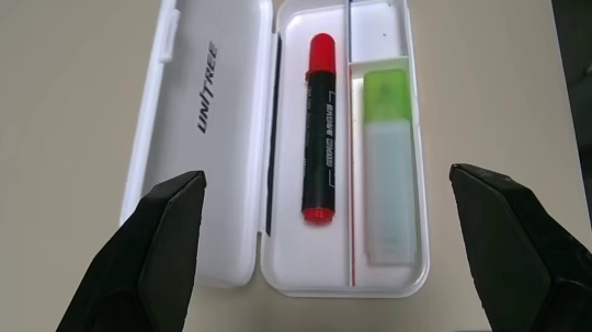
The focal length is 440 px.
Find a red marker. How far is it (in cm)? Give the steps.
Pixel: (320, 133)
Endpoints: (306, 128), (335, 129)
Apparent span = sqrt((335 - 306)^2 + (129 - 128)^2) = 29 px
Physical span ≈ 1.7 cm
Distance = focal length * physical span / apparent span = 440 * 1.7 / 29 = 25.8 cm
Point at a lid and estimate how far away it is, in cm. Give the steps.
Pixel: (386, 89)
Endpoints: (364, 96), (408, 94)
Apparent span = sqrt((408 - 364)^2 + (96 - 94)^2) = 44 px
Physical span ≈ 2.6 cm
Distance = focal length * physical span / apparent span = 440 * 2.6 / 44 = 26.0 cm
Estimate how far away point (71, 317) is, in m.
0.073
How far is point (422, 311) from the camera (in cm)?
21.2
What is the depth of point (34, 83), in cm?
33.3
